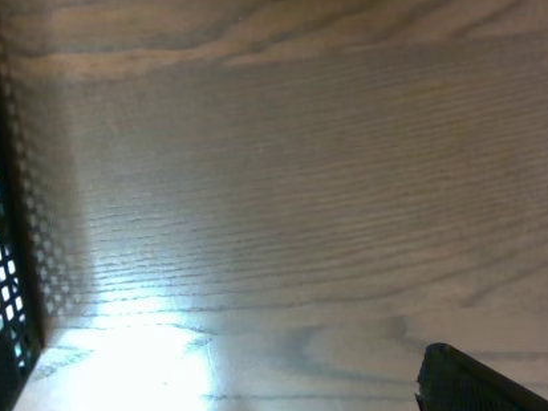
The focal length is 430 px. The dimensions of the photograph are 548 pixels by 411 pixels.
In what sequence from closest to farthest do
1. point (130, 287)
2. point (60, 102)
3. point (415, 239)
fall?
point (60, 102), point (130, 287), point (415, 239)

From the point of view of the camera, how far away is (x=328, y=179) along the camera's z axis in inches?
11.48

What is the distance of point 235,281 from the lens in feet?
0.964

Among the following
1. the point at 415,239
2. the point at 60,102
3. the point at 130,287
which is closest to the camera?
the point at 60,102

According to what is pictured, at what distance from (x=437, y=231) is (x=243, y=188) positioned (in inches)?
5.27

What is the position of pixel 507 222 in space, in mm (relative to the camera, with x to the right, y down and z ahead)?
(155, 11, 312)

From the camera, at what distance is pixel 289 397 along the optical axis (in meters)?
0.312

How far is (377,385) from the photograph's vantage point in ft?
1.045

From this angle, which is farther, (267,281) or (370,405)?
(370,405)

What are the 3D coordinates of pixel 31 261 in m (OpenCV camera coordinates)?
(-0.165, 0.039, 0.273)

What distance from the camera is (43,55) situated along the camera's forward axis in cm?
25.5

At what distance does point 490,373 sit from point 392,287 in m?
0.232

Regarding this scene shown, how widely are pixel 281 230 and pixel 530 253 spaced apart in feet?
0.559

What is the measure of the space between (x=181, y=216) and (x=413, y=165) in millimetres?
156

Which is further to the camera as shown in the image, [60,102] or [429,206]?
[429,206]

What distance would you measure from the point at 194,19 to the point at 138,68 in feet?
0.151

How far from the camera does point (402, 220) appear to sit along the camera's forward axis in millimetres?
302

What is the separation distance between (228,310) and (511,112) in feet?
0.742

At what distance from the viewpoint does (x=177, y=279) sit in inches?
11.36

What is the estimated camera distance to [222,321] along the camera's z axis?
29.7 cm

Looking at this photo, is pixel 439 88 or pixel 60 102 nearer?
pixel 60 102

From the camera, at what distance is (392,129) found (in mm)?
292

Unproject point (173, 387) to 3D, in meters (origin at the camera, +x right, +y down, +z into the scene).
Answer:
(-0.073, 0.132, 0.300)
